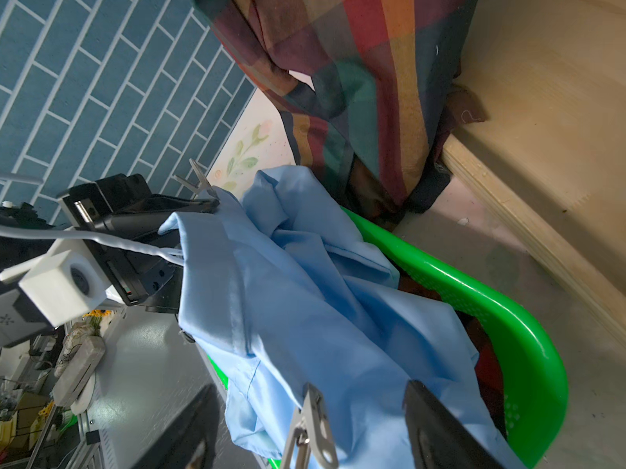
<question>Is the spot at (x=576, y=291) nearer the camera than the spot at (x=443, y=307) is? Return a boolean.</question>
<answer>false</answer>
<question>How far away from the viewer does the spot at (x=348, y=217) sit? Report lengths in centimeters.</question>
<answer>29.8</answer>
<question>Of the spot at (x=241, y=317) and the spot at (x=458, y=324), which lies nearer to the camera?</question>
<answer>spot at (x=241, y=317)</answer>
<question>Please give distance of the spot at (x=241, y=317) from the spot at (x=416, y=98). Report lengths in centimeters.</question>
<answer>26.1</answer>
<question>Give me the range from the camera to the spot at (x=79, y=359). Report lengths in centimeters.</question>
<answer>66.5</answer>
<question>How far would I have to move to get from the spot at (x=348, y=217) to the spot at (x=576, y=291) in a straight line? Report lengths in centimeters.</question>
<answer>22.0</answer>
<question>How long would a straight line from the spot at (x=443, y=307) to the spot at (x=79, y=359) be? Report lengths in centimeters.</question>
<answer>88.6</answer>
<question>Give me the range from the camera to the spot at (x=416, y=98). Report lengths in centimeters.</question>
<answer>27.7</answer>
